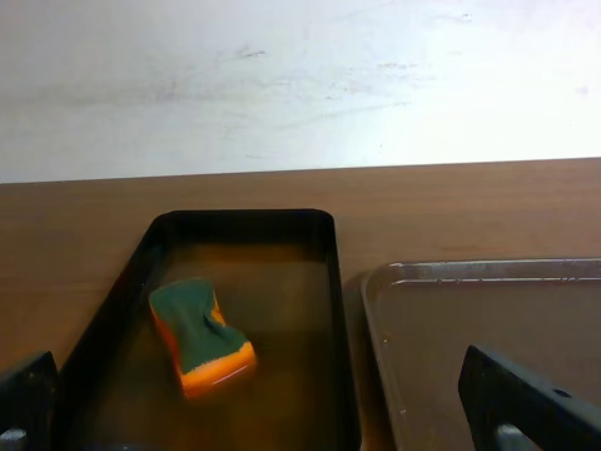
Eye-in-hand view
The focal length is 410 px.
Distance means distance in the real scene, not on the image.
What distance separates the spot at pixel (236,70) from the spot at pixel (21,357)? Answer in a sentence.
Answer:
From the spot at pixel (236,70) to the spot at pixel (21,357) it is 0.420 meters.
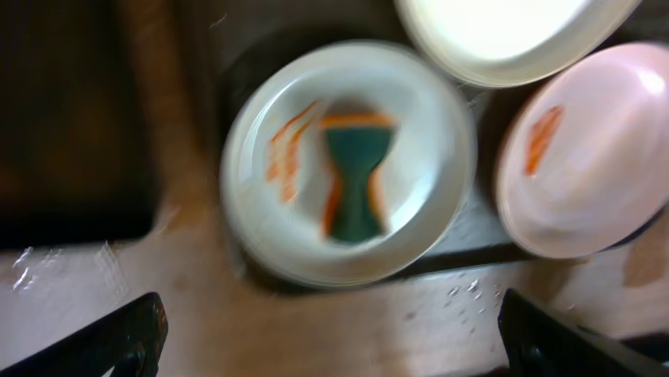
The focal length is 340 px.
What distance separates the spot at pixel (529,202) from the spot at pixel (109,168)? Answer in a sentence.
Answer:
From the spot at pixel (529,202) to the spot at pixel (109,168) it is 0.350 meters.
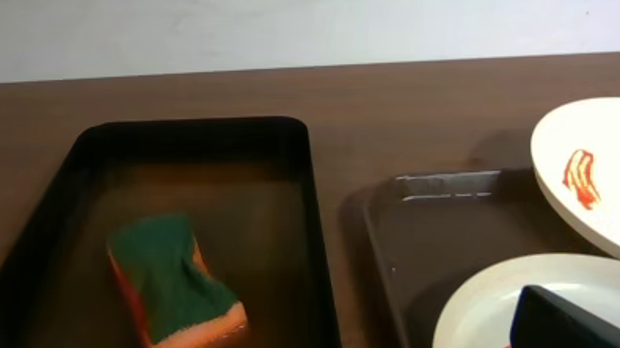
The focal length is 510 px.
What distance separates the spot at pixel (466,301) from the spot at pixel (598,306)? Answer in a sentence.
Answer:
From the spot at pixel (466,301) to the spot at pixel (598,306) it is 0.079 meters.
